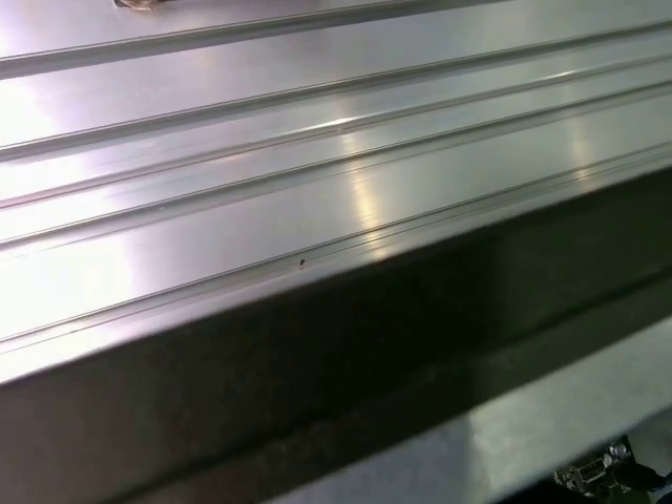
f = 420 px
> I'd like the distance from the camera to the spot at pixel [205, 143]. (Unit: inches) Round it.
about 8 in
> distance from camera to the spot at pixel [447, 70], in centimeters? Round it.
about 23 cm
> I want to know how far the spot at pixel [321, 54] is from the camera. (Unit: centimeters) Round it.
about 22 cm
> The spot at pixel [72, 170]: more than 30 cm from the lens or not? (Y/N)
N
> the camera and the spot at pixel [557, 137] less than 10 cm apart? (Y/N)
N
